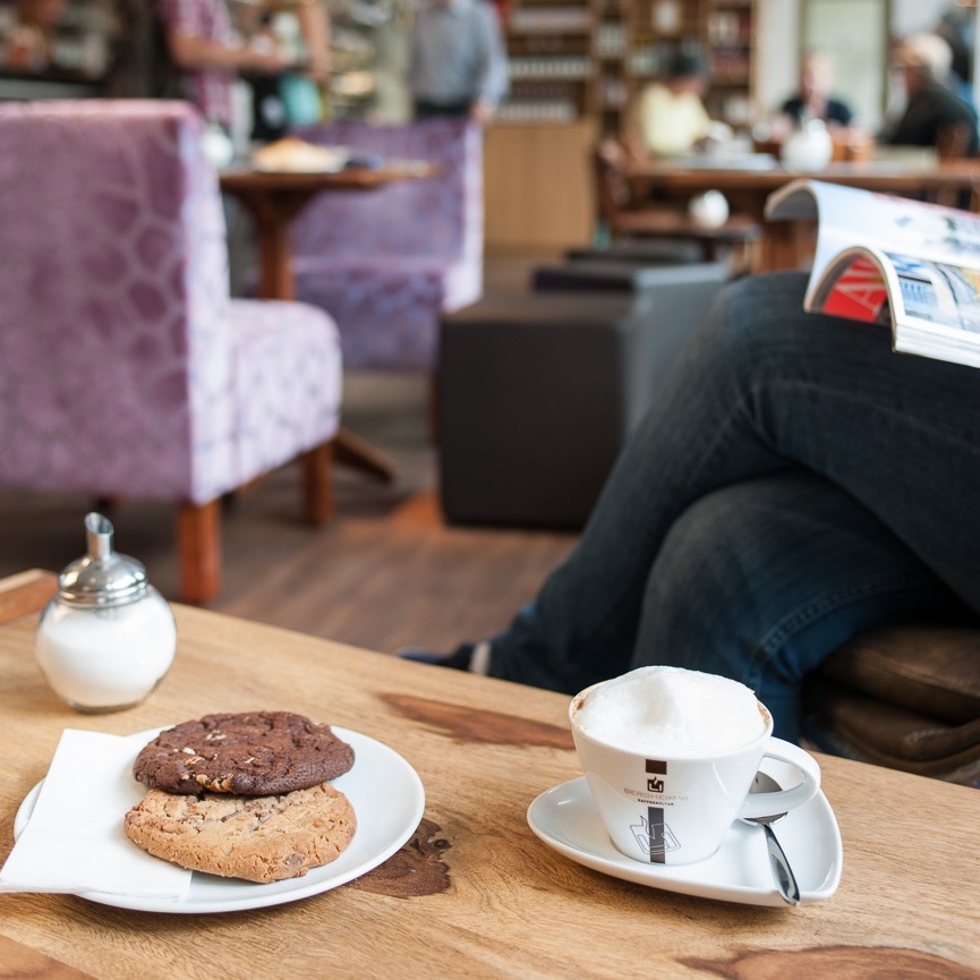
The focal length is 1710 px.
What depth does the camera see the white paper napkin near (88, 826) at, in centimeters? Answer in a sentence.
The distance from the camera to the white paper napkin near (88, 826) is 77.6 centimeters.
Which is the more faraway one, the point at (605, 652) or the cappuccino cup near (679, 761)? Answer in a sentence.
As for the point at (605, 652) and the cappuccino cup near (679, 761), the farther away is the point at (605, 652).
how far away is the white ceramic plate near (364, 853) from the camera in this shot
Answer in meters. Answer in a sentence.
The distance between the lens and the white ceramic plate near (364, 853) is 0.762 meters.
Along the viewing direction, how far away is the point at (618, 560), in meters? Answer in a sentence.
Seen from the camera, the point at (618, 560) lies at a depth of 1.245 meters.
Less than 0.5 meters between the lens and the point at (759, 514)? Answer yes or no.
no
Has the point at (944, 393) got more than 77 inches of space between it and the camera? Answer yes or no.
no
